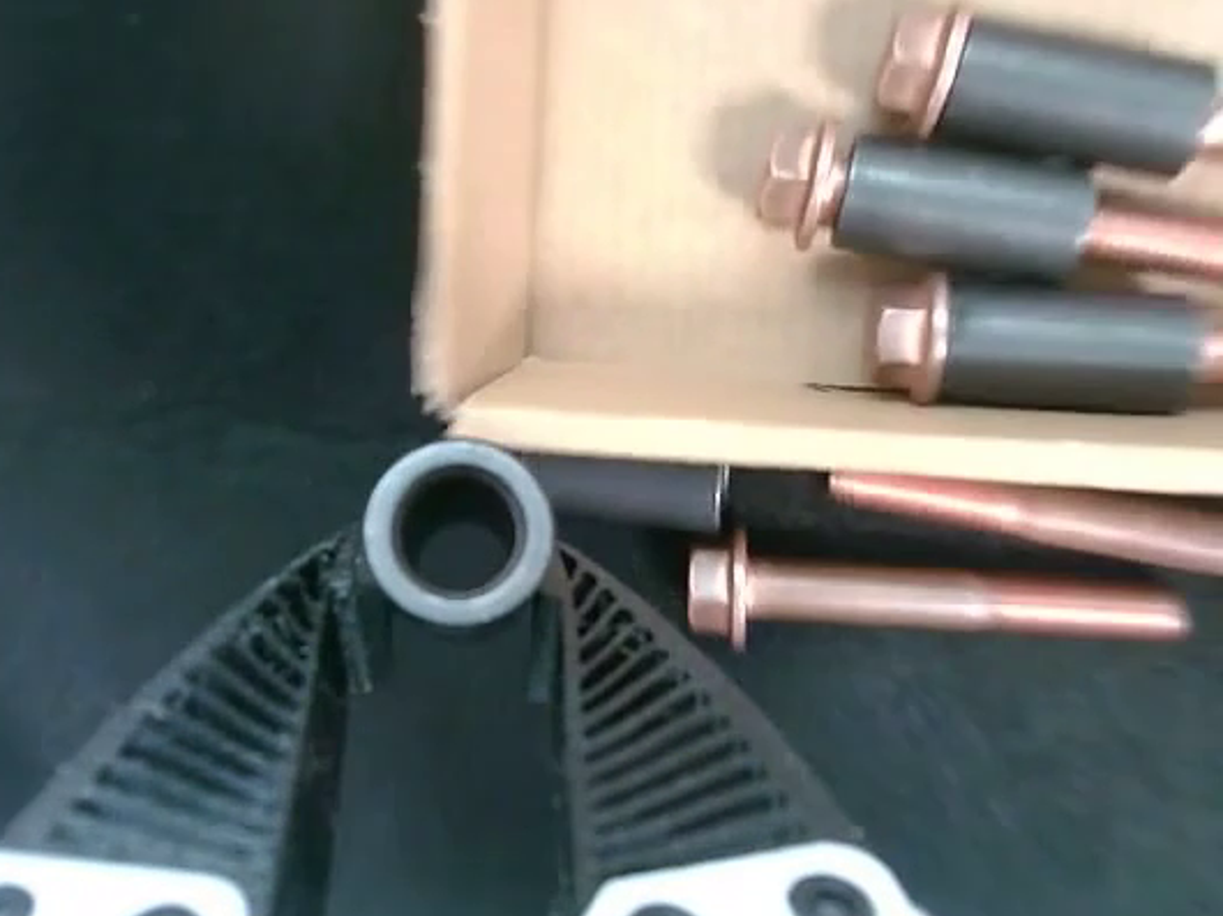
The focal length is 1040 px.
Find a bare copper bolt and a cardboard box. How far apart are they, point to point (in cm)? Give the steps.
Bare copper bolt: pixel (949, 607), depth ≈ 18.0 cm
Cardboard box: pixel (481, 146), depth ≈ 16.8 cm
Offset across the image ≈ 11.1 cm
Depth offset = 18.0 - 16.8 = 1.2 cm
Straight-line distance = √(offset across the image² + depth offset²) = √(11.1² + 1.2²) = 11.2 cm
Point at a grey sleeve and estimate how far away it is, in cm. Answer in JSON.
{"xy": [462, 529], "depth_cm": 12.5}
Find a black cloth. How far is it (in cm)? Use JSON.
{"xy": [44, 213], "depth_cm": 22.8}
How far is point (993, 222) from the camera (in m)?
0.159
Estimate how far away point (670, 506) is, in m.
0.184
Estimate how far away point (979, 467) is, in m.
0.148
